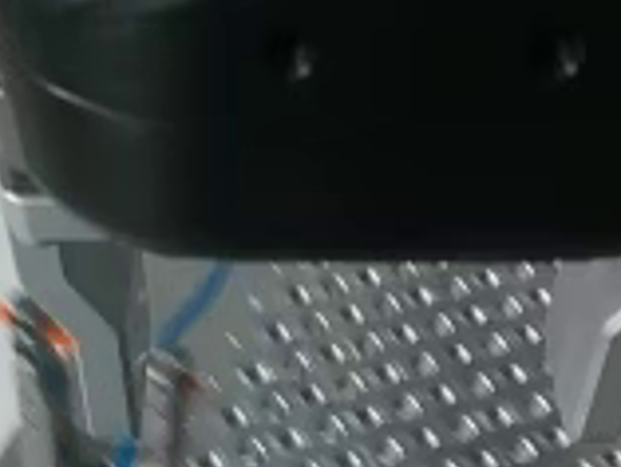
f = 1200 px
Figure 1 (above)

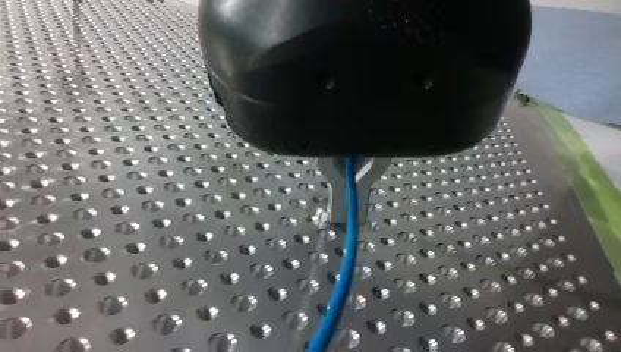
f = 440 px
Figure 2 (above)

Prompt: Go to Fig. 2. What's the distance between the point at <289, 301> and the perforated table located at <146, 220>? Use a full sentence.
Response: The point at <289, 301> and the perforated table located at <146, 220> sit about 7.5 cm from each other.

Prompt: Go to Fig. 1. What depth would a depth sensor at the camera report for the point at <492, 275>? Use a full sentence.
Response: Seen from the camera, the point at <492, 275> lies at a depth of 44.8 cm.

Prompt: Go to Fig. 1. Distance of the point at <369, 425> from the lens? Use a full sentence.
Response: The point at <369, 425> appears at a camera distance of 39.7 cm.

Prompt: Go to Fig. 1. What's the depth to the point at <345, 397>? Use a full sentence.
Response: Looking through the camera, the point at <345, 397> is about 40.0 cm away.

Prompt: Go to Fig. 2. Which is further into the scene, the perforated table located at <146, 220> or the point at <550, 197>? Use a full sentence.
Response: Looking at the perforated table located at <146, 220> and the point at <550, 197>, the one further back is the point at <550, 197>.

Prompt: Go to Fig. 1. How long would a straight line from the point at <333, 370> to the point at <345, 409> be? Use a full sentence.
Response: Measured point to point, the point at <333, 370> and the point at <345, 409> are 1.7 cm apart.

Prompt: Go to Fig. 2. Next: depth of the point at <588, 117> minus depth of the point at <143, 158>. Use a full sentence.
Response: The depth gap between the point at <143, 158> and the farther point at <588, 117> is 36.7 cm.

